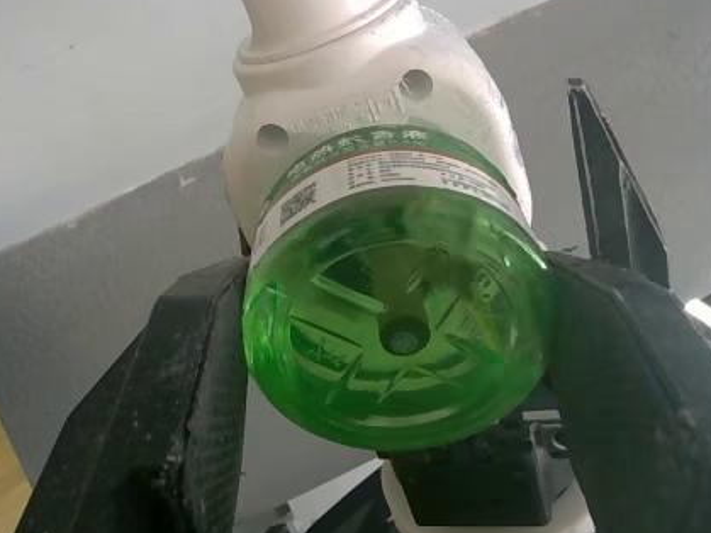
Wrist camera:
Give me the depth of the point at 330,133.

105 millimetres or so.

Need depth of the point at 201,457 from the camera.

Close to 67 millimetres.

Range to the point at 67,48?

314 millimetres.

